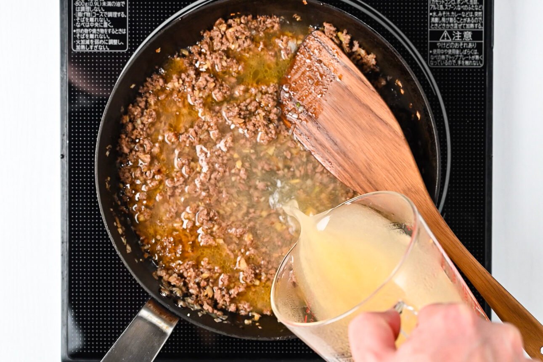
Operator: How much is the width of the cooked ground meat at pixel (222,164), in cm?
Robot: 20.5
